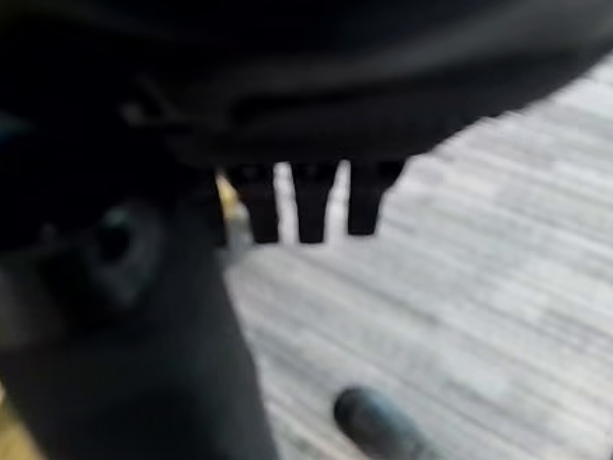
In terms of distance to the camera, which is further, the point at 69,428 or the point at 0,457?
the point at 0,457

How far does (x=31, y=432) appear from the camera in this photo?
74 millimetres

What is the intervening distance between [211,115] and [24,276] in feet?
0.113

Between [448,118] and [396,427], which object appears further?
[396,427]

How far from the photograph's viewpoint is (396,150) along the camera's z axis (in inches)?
2.78

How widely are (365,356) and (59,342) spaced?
504 mm

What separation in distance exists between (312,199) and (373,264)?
0.456m

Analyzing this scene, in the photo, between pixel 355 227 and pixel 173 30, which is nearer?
pixel 173 30

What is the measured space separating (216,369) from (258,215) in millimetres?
52

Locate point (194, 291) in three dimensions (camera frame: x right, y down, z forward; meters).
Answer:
(-0.020, 0.011, 0.076)

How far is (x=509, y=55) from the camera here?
5.4cm

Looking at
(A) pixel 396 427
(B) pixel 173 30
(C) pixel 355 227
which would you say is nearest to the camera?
(B) pixel 173 30

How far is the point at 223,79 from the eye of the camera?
5.4 centimetres

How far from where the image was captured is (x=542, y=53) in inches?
2.15

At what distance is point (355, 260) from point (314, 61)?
0.531m

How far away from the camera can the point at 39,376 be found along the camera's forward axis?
6.6 cm

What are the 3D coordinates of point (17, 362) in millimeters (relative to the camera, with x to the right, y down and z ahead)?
(-45, 21, 65)

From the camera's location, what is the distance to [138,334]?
6.8cm

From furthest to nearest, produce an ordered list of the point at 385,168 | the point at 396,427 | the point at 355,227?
the point at 396,427, the point at 355,227, the point at 385,168

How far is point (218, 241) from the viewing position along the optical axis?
8.7 centimetres

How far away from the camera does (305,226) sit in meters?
0.144

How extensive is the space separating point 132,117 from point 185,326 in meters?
0.036

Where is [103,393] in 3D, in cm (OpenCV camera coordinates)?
(-3.4, 2.7, 6.9)
